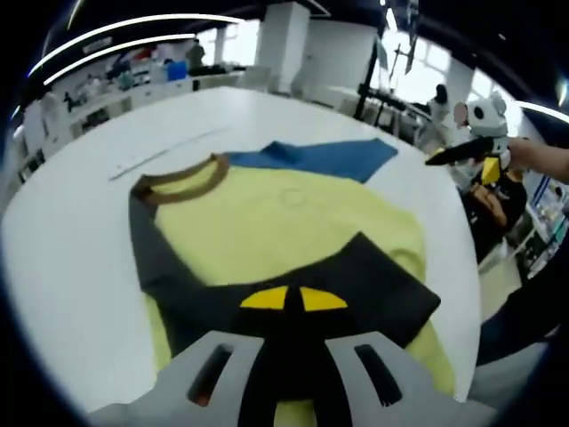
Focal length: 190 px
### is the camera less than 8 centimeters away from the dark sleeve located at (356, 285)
no

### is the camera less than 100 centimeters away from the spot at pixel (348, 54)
no

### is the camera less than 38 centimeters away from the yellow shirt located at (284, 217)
yes

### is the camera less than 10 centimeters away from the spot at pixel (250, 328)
yes

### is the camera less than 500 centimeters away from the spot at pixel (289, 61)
yes

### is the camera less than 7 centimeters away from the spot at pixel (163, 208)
no

